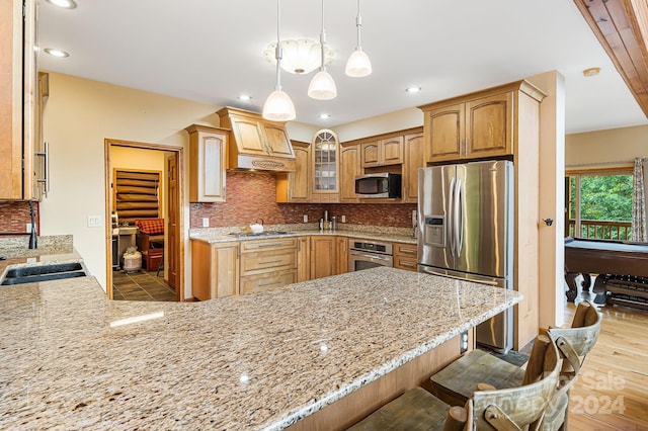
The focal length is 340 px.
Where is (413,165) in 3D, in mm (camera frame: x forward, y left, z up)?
(4285, -1137, 636)

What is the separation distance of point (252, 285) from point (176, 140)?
207 cm

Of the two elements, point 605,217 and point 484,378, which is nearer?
point 484,378

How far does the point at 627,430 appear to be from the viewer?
6.66 feet

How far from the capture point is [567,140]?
20.6ft

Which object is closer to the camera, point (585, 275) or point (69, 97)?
point (69, 97)

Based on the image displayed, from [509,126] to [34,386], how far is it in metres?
3.44

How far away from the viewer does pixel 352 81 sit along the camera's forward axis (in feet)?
12.0

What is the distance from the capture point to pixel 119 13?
7.89 feet

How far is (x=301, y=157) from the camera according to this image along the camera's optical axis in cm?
521

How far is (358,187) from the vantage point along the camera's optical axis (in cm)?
475

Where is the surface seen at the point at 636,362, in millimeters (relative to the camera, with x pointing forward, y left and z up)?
(2838, -2625, -1238)

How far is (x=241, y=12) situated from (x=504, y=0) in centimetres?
177

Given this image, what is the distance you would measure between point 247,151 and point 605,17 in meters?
3.57

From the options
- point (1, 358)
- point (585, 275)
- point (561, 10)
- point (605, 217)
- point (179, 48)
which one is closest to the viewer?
point (1, 358)

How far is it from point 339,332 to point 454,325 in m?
0.39

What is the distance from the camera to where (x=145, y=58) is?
10.2ft

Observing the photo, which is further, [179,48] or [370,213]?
[370,213]

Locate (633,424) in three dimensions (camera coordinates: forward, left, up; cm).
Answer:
(208, -191, -129)

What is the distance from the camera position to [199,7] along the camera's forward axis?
2.32 meters

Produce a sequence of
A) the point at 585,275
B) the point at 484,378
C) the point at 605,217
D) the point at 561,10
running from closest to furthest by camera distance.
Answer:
the point at 484,378
the point at 561,10
the point at 585,275
the point at 605,217

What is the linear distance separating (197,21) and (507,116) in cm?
270

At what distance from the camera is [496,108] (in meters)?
3.11
